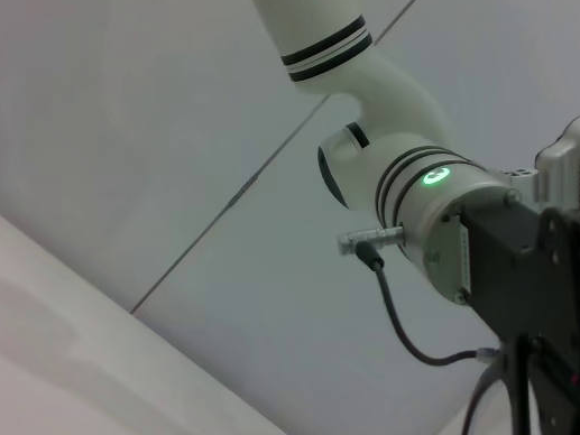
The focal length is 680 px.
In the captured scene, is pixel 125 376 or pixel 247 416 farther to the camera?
pixel 247 416

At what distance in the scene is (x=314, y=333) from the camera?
0.790m

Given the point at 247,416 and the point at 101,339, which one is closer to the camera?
the point at 101,339

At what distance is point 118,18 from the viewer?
68.0 centimetres

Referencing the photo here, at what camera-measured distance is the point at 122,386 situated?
597 millimetres

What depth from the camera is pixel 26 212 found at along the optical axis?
712 millimetres

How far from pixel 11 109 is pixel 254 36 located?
248 mm

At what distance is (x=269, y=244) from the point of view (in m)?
0.756

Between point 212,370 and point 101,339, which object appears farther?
point 212,370

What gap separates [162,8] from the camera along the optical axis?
682mm

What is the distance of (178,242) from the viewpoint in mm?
741

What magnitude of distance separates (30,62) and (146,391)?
336mm

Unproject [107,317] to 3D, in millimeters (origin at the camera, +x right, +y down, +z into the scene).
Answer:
(-185, 102, 698)

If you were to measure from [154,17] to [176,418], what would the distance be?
38.6 cm

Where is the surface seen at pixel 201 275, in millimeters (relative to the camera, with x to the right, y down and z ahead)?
(-98, 64, 754)

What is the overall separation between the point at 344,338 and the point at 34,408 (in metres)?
0.406

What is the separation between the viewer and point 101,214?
0.723 m

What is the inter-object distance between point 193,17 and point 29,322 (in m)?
0.330

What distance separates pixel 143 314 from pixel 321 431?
0.260 meters

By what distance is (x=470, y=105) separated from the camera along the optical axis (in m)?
0.745

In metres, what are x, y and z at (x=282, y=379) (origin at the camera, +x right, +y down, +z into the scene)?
(-0.009, 0.191, 0.798)
